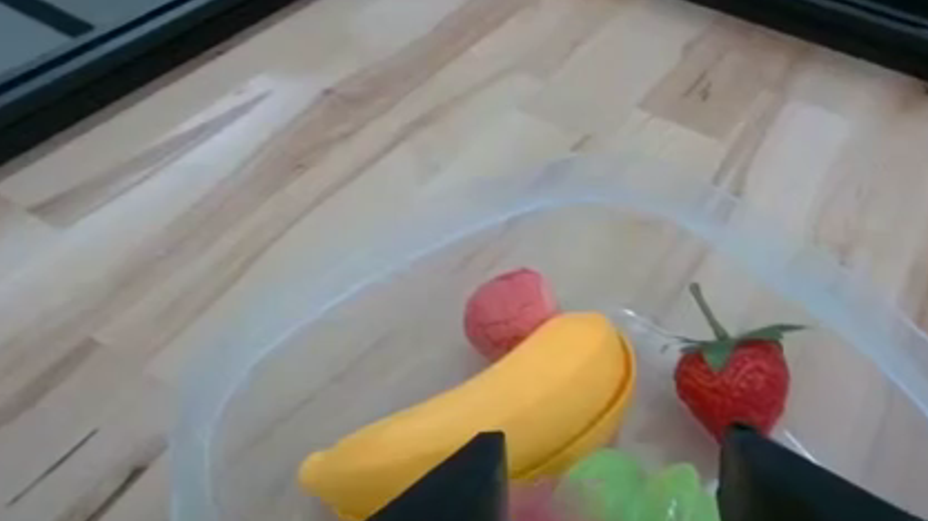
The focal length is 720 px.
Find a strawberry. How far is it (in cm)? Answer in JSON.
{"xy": [728, 375], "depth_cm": 19.6}
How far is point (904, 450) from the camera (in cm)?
22.1
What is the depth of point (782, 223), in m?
0.285
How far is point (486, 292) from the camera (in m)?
0.216
